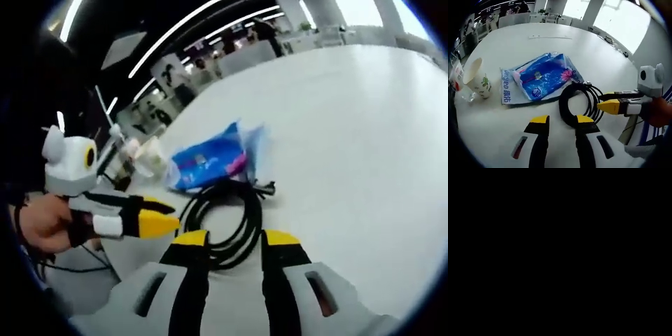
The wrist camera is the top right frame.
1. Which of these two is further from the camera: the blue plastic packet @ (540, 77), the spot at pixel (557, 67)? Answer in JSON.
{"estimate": "spot at pixel (557, 67)"}
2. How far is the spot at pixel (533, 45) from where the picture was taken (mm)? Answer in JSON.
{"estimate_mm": 282}
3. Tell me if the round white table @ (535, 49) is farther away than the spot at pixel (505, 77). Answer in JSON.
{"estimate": true}
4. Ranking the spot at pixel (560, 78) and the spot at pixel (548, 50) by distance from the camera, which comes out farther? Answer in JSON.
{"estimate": "spot at pixel (548, 50)"}
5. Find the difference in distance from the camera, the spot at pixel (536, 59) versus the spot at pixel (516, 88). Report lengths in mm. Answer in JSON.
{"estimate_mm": 54}
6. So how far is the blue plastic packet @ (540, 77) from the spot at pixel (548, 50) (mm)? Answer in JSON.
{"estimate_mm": 165}
